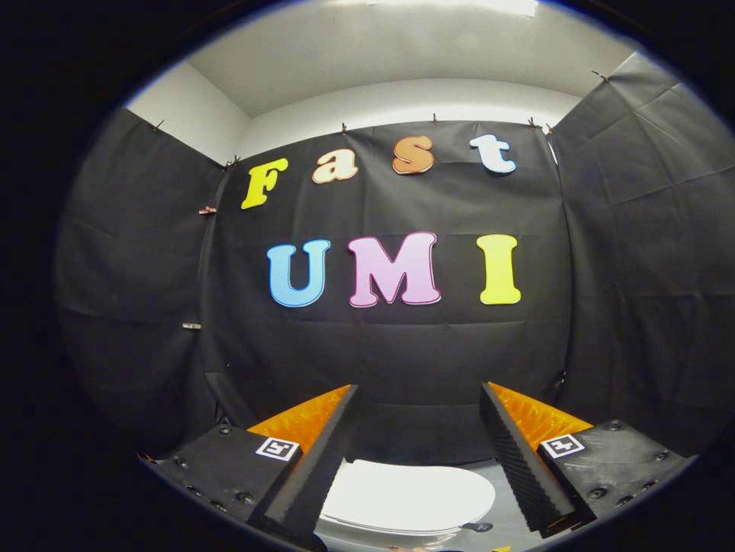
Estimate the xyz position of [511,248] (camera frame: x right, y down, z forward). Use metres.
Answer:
(0.555, -0.133, 0.857)

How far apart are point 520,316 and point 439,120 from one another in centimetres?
128.5

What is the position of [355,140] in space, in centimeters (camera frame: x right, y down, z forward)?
(-11.3, -87.9, 124.5)

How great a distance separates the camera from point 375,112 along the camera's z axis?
136.9 cm

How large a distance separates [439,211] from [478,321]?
535mm

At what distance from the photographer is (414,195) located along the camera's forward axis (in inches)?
40.82

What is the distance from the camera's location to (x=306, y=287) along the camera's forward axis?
3.461ft

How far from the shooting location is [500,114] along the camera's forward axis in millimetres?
1111

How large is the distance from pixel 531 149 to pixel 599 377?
50.52 inches

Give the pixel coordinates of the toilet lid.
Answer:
(407, 496)

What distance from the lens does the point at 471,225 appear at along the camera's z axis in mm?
926

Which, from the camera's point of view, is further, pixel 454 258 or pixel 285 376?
pixel 285 376

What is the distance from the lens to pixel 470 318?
84.1 centimetres

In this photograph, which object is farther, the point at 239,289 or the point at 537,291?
the point at 239,289

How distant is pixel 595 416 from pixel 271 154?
2.35 metres

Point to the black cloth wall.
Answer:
[400,352]

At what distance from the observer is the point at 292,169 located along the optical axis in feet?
4.28

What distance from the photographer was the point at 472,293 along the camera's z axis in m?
0.86

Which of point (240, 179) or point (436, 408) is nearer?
point (436, 408)
